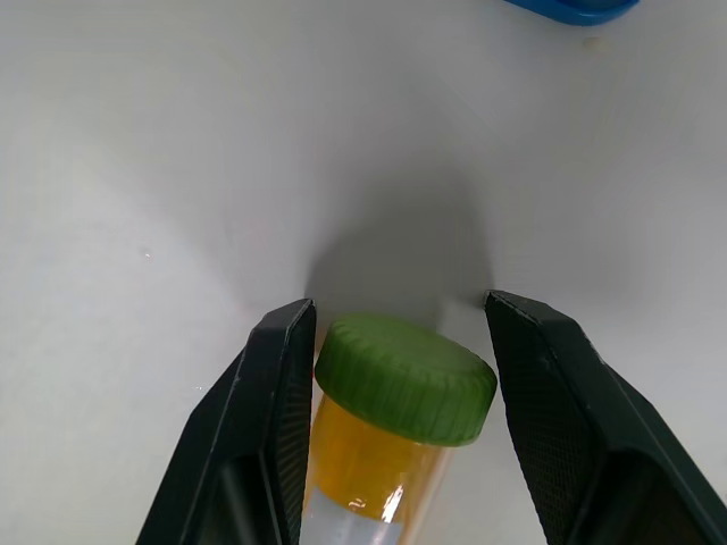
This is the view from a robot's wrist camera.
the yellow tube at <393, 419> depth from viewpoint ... 79 mm.
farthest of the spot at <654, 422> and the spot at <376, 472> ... The spot at <376, 472>.
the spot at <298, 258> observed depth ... 101 mm.
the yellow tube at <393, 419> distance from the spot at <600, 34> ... 89 mm.
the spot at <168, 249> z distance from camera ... 101 mm.
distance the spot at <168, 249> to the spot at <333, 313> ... 40 mm.
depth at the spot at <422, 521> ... 95 mm.
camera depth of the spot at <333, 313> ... 103 mm.
